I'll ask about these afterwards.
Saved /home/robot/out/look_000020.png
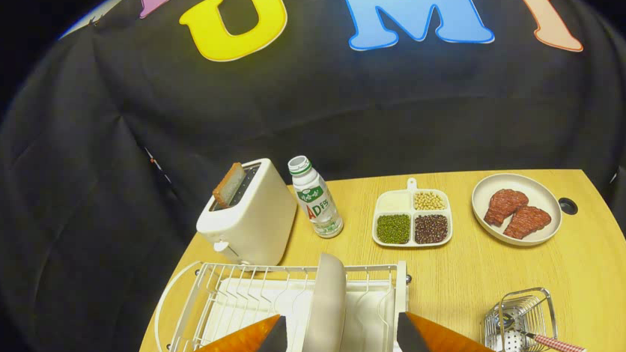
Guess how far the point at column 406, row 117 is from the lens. 56.9 cm
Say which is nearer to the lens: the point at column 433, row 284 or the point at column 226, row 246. the point at column 433, row 284
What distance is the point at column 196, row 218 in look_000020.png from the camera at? 104.2 cm
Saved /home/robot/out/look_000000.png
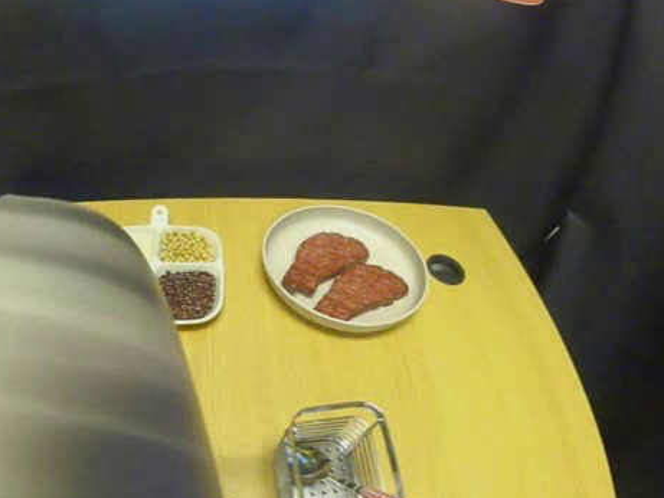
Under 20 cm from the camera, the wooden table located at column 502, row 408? no
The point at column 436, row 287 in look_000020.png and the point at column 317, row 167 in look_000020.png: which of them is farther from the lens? the point at column 317, row 167 in look_000020.png
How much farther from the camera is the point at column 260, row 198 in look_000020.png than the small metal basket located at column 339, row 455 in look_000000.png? 7.8 cm
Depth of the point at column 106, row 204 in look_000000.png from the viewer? 62.4 cm
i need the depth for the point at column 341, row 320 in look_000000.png 51.0 cm
